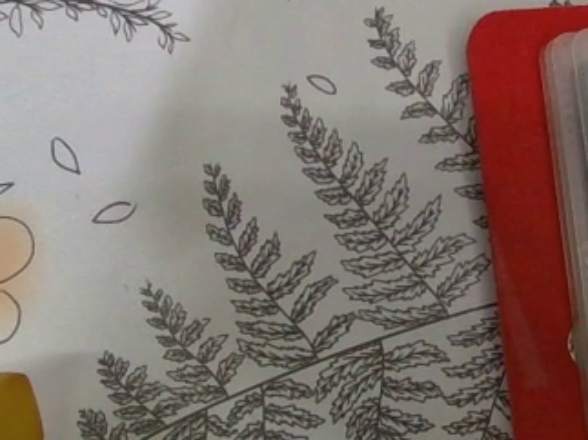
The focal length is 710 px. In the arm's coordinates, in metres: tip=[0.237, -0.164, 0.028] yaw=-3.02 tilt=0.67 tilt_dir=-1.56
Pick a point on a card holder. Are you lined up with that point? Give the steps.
Card holder: at (510, 306)
Spot straight below the gripper: (349, 387)
Error right in the image ≈ 0.025 m
Error up in the image ≈ 0.012 m
Image right, in the arm's axes = (cos(yaw), sin(yaw)) = (cos(-3.02), sin(-3.02)) = (-0.993, -0.121)
Image up, in the arm's axes = (-sin(yaw), cos(yaw)) = (0.121, -0.993)
Move = error right * image right + error up * image up = 0.025 * (-0.993, -0.121) + 0.012 * (0.121, -0.993) = (-0.023, -0.015) m
Target = tip + move = (0.237, -0.164) + (-0.023, -0.015) = (0.214, -0.179) m
Distance to move = sqrt((-0.023)^2 + (-0.015)^2) = 0.027 m
Lined up (within 0.02 m)? 0.027 >= 0.02, so no
